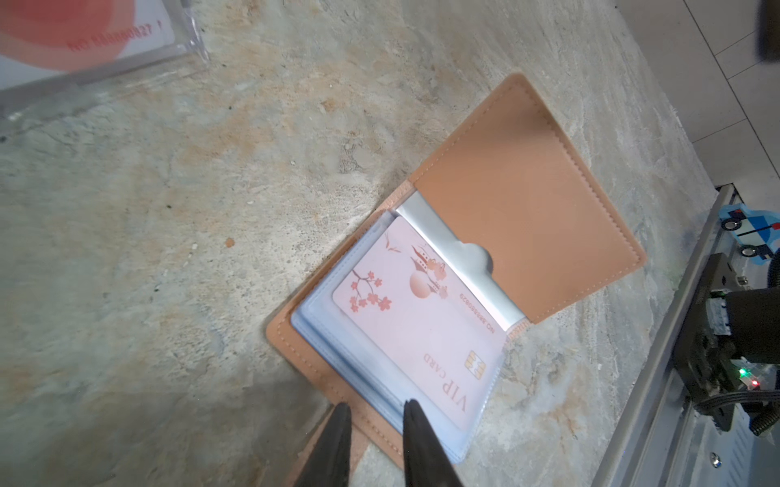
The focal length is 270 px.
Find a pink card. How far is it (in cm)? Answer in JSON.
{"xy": [404, 298], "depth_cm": 12.0}
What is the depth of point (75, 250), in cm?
8.6
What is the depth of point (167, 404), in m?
0.087
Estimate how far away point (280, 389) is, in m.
0.101
